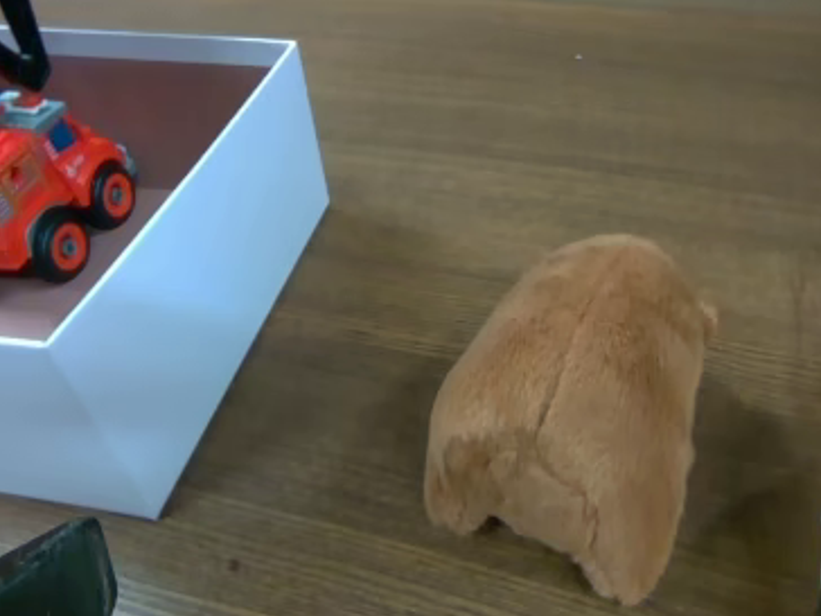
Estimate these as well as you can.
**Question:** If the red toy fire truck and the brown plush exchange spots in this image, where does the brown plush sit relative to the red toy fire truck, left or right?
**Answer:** Left

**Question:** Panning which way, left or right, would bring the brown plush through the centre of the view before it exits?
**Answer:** Right

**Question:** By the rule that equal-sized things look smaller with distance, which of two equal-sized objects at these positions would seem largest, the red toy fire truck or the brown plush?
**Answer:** The brown plush

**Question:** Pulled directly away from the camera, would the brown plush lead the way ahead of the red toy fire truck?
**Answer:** No

